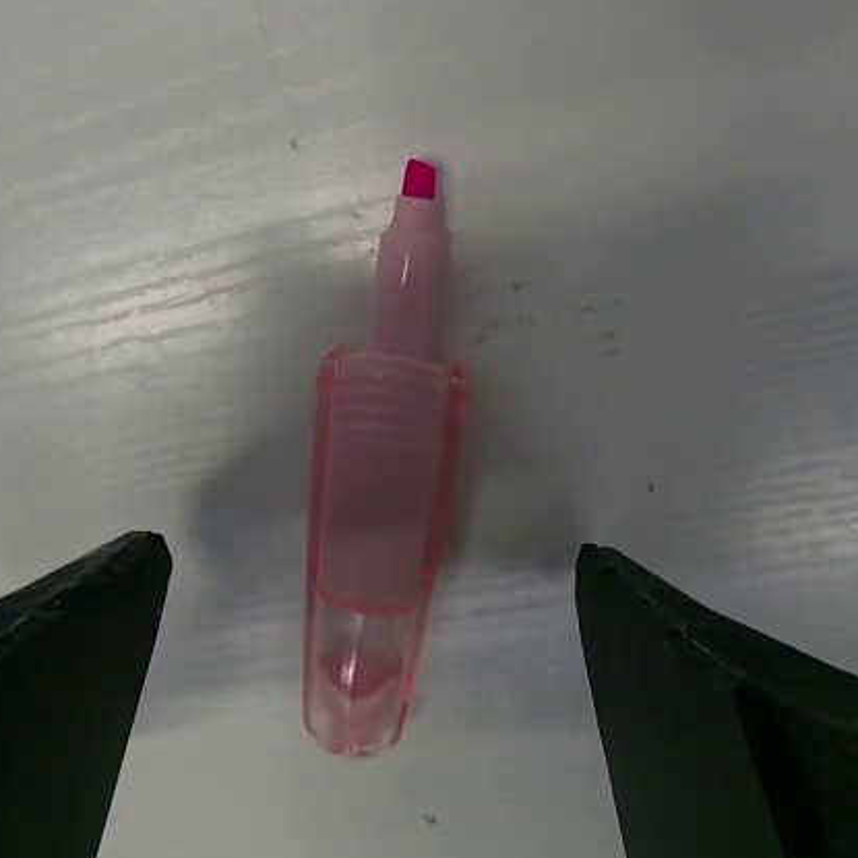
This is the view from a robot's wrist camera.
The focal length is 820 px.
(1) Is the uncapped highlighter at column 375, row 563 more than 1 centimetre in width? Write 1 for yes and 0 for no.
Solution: 1
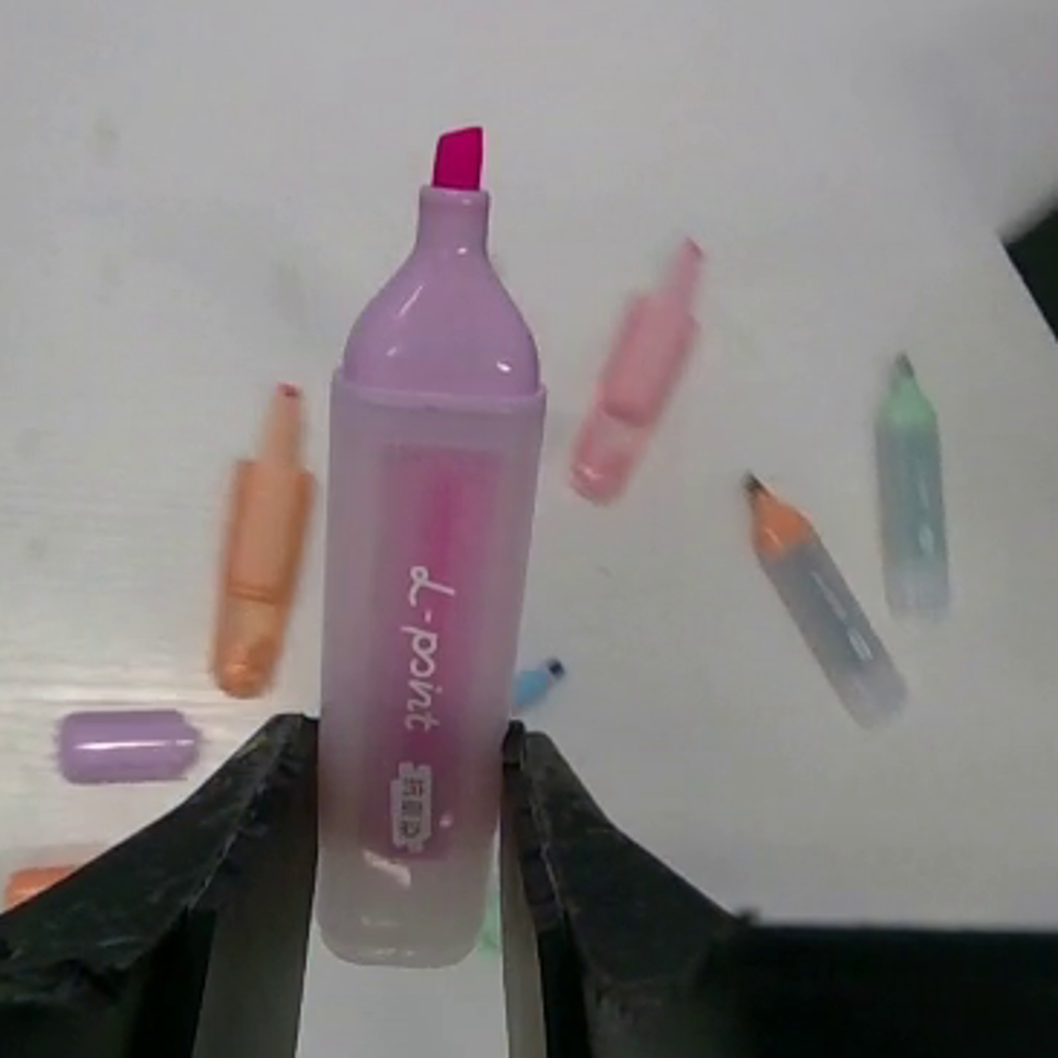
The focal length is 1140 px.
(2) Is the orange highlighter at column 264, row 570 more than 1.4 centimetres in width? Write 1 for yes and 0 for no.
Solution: 1
